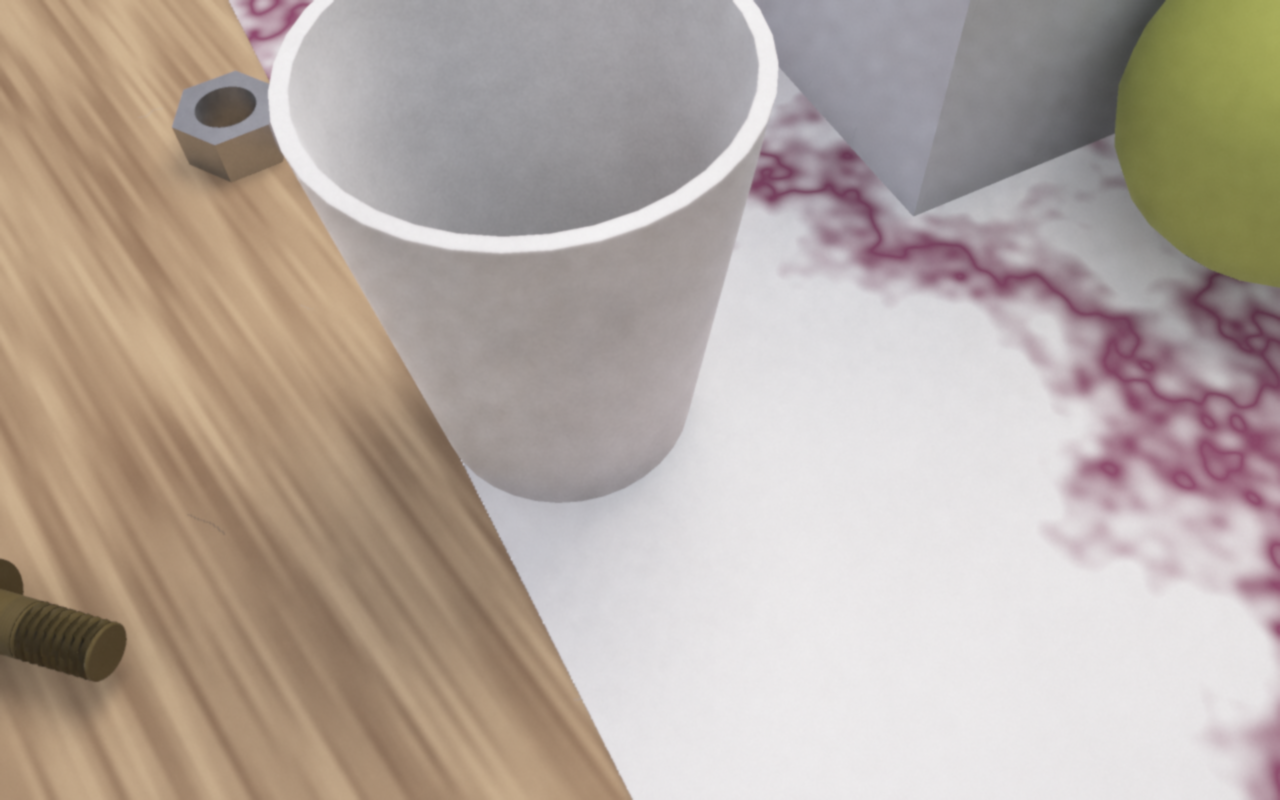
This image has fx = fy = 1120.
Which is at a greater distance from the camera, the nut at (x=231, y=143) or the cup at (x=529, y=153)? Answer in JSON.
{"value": "nut"}
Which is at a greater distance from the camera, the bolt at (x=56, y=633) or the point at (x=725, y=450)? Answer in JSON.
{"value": "point at (x=725, y=450)"}
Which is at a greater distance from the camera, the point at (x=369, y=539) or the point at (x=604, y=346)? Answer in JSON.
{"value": "point at (x=369, y=539)"}
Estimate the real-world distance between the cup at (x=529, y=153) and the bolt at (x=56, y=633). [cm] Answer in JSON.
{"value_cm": 13.3}
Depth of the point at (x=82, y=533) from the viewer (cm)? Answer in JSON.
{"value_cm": 24.1}
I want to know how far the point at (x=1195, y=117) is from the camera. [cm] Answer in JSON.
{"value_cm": 23.5}
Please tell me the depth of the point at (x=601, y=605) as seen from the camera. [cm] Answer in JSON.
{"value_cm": 22.8}
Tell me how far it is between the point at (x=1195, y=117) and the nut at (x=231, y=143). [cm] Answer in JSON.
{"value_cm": 23.1}
